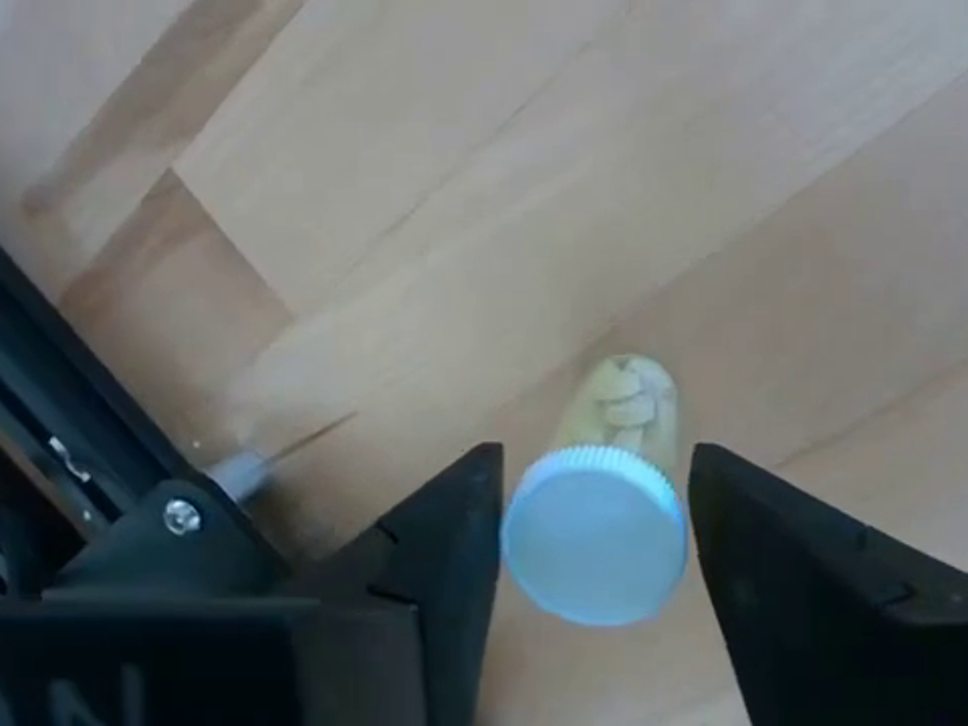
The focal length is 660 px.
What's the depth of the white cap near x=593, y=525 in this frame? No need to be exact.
9 centimetres
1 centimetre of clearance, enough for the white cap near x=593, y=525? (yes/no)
no
